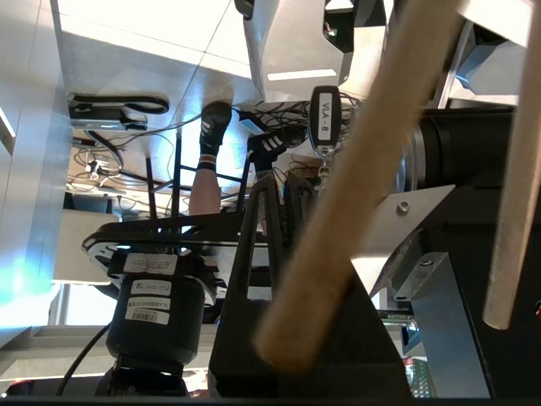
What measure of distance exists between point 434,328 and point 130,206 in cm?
260.8

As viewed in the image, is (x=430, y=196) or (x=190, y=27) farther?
(x=190, y=27)

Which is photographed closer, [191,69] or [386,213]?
[386,213]

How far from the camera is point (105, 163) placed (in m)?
1.894

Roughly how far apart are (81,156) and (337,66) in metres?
1.558

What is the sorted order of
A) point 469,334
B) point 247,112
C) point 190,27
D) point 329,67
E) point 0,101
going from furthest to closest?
point 247,112, point 190,27, point 329,67, point 0,101, point 469,334

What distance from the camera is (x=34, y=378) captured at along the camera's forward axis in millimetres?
696

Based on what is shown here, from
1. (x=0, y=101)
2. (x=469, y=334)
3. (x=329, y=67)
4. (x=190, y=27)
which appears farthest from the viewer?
(x=190, y=27)

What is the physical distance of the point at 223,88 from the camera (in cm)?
121.7

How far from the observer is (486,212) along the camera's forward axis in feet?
0.996

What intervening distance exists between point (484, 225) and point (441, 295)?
6.6 cm

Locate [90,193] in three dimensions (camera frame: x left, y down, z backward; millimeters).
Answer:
(1272, -66, -2491)

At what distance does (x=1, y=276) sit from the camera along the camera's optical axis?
59.4 cm

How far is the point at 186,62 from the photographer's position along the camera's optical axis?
1.079 m

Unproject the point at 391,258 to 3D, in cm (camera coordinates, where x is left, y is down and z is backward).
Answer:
(-9.8, 4.5, -30.4)

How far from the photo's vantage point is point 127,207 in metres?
2.671

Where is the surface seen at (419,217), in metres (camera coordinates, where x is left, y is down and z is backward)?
(-0.121, 0.012, -0.307)

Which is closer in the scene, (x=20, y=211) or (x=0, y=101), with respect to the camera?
(x=0, y=101)

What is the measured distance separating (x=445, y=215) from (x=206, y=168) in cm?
122.8

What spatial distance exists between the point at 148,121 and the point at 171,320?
49.48 inches

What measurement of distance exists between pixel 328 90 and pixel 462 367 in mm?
244

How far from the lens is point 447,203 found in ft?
1.020

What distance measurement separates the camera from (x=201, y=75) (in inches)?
45.03
